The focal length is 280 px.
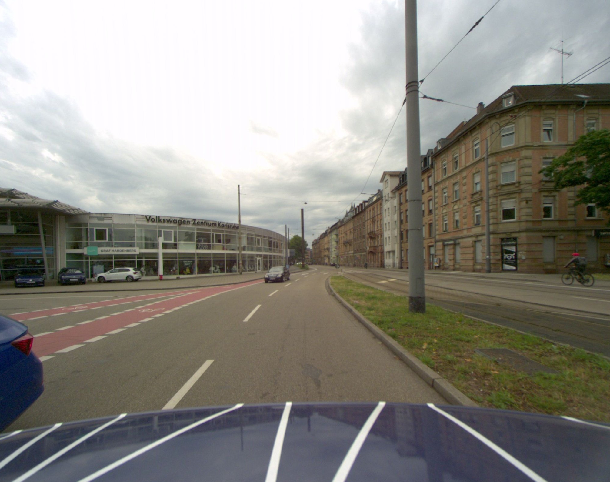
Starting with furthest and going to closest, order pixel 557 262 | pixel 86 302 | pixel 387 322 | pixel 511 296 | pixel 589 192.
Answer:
pixel 557 262
pixel 589 192
pixel 86 302
pixel 511 296
pixel 387 322

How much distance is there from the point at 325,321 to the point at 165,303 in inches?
333

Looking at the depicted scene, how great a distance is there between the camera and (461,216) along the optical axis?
33381mm

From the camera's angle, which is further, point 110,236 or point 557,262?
point 110,236

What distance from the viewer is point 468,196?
32.1 meters

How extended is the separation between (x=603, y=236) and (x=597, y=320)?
27.9 meters

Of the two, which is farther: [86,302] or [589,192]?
[589,192]

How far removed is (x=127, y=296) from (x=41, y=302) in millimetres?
3960

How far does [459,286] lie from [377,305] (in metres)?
10.2

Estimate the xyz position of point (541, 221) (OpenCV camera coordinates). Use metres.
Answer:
(21.24, -1.65, 26.60)

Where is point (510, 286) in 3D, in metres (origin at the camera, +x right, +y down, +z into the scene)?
(12.04, 2.73, 16.90)

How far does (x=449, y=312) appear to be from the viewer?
8.61 meters

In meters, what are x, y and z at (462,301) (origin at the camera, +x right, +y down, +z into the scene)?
(6.01, 2.37, 10.84)

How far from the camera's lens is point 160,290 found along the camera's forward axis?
65.7 ft

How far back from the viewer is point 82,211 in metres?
26.3

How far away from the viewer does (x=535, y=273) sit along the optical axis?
26116mm

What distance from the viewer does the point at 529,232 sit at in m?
26.4

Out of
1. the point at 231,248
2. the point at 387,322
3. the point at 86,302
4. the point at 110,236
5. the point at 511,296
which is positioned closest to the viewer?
the point at 387,322

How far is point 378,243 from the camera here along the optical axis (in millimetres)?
62427

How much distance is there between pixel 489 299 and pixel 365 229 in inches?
2425

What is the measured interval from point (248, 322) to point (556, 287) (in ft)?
57.2

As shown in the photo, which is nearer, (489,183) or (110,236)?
(489,183)

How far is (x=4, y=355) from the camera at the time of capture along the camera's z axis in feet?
7.12
